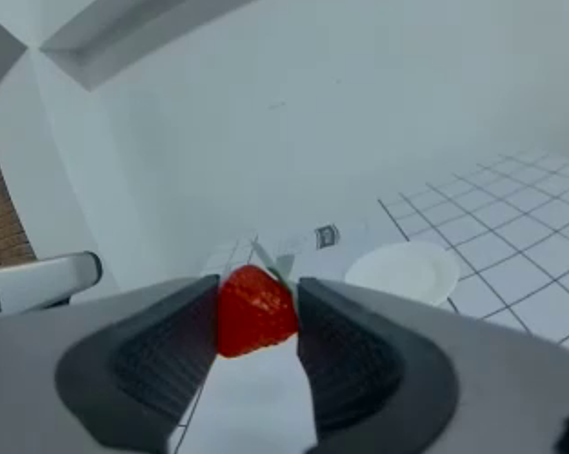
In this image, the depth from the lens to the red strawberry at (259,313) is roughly 11.7 centimetres.
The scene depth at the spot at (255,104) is 63.9 centimetres.
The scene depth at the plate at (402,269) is 39.2 centimetres.
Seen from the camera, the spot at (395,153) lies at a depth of 65.4 centimetres.
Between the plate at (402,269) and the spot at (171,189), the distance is 66.3 centimetres.
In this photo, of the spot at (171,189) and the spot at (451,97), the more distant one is the spot at (171,189).
